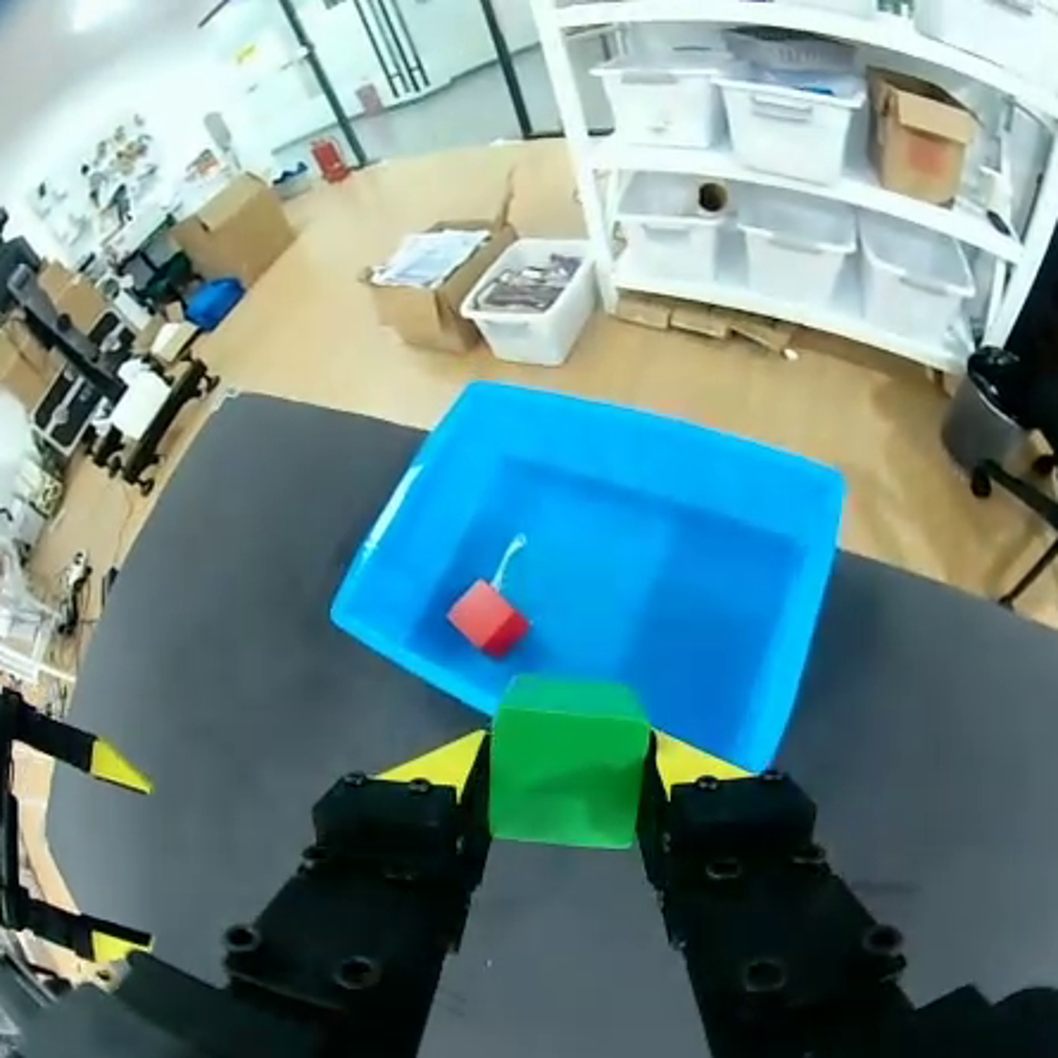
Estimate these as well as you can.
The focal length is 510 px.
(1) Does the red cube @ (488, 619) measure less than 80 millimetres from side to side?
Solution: yep
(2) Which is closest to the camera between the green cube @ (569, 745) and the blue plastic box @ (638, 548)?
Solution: the green cube
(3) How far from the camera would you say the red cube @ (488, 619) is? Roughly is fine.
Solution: ~266 millimetres
